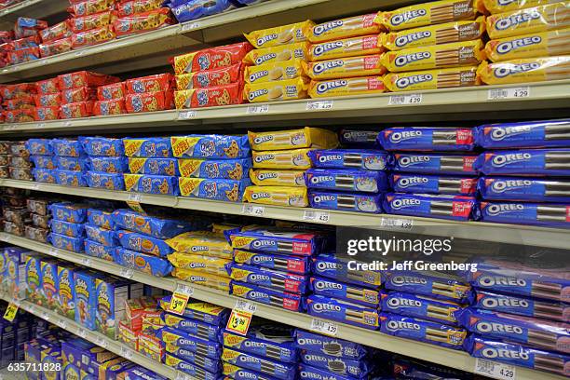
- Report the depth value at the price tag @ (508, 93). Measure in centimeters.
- about 91.8 centimeters
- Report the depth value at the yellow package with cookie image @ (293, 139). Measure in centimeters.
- about 121.3 centimeters
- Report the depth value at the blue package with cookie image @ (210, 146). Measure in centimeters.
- about 132.9 centimeters
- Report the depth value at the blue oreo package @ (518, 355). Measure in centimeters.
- about 93.9 centimeters
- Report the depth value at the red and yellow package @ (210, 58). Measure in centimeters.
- about 134.8 centimeters
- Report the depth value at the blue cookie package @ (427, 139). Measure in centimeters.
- about 102.9 centimeters
